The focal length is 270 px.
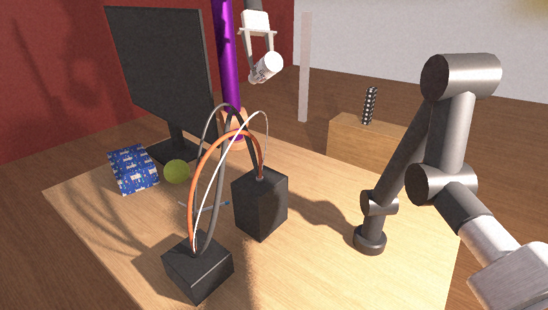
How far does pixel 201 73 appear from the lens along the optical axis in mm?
724

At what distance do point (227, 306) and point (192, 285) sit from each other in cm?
9.1

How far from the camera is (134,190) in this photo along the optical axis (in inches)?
33.50

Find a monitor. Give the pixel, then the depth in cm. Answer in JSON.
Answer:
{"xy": [167, 73], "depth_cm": 85.5}

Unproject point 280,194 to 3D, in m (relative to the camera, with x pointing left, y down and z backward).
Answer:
(-0.017, 0.100, -0.670)

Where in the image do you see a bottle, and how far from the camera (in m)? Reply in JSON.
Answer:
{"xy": [265, 68], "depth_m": 0.623}

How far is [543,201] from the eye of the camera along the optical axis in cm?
195.4

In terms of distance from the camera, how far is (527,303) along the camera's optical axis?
23.7cm

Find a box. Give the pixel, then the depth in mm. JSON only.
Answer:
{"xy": [133, 168], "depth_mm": 839}

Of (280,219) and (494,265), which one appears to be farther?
(280,219)

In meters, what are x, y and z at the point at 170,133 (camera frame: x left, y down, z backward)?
(0.405, -0.085, -1.049)

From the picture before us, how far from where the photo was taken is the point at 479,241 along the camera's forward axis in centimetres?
28.5

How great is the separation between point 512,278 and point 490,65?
0.762 feet

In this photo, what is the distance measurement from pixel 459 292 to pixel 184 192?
1.469 metres

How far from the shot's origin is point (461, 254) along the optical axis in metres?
1.569

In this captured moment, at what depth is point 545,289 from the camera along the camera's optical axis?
0.738 ft

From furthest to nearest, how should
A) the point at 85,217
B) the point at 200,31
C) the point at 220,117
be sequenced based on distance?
the point at 220,117 > the point at 85,217 > the point at 200,31

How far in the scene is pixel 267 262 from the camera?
2.055ft

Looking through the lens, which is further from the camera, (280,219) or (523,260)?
(280,219)

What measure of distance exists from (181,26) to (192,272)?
60.2 cm
